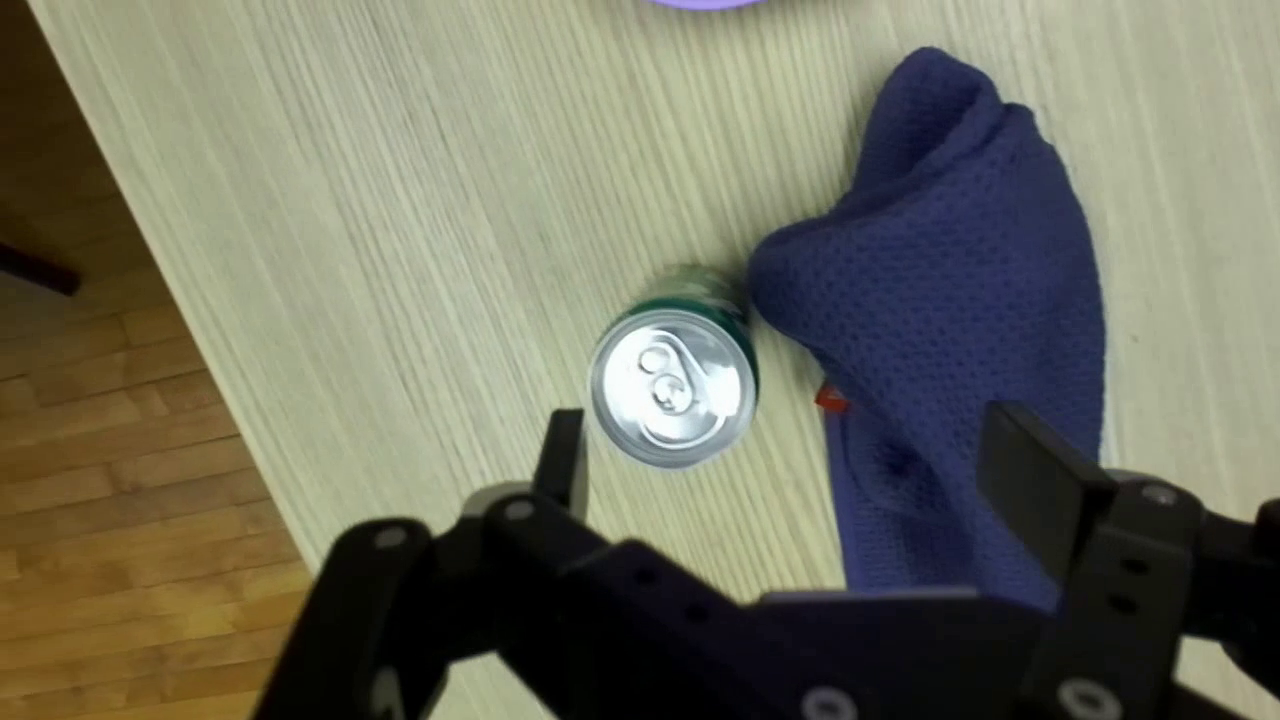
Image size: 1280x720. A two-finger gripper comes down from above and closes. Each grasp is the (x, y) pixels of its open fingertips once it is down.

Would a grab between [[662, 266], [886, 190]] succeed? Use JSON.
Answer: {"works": false, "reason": "finger_hits_object"}

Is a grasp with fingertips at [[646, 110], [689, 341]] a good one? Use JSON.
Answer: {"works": false, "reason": "finger_hits_object"}

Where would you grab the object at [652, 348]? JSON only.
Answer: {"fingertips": [[572, 339], [781, 391]]}

